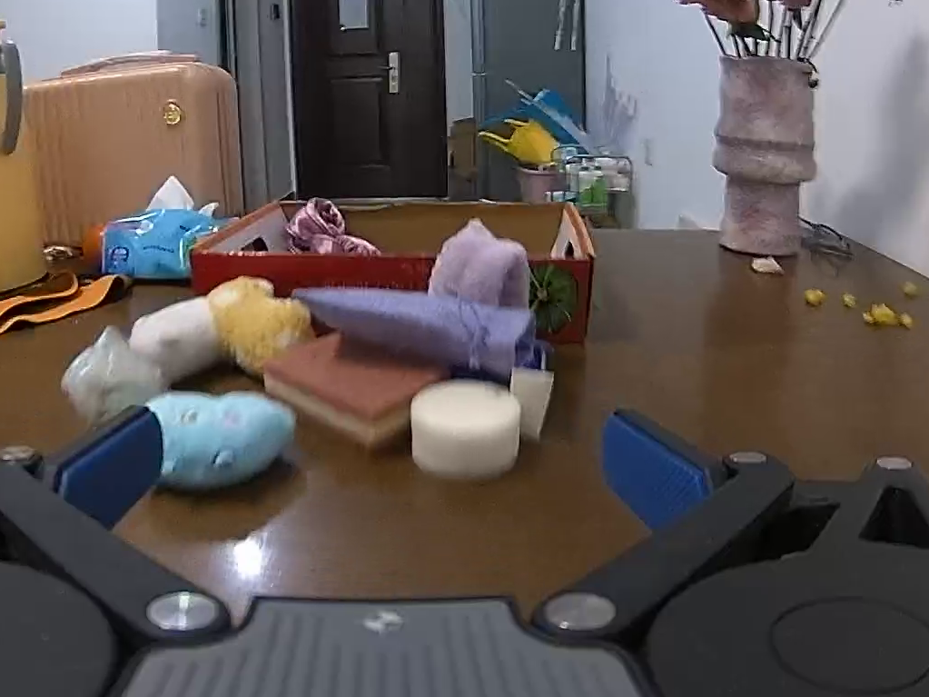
[request] Would the plush toy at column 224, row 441 be cut away before the middle if you cropped the photo bit by bit from its left side?
[reply] yes
[request] With columns numbered from the right edge, is the column shift that would bring the plush toy to the centre negative or positive?
[reply] negative
[request] Does the satin purple scrunchie appear somewhere other than right of the photo's centre?
[reply] yes
[request] If an ultrasonic sensor beside the lens pinged both, which echo would return first: the satin purple scrunchie or the round white sponge?
[reply] the round white sponge
[request] Which thirds line could the satin purple scrunchie reach without crossing the centre of the frame: left or right?
[reply] left
[request] If I tell someone to run a cable straight from the camera to one object, which needs more cable, the satin purple scrunchie or the round white sponge?
[reply] the satin purple scrunchie
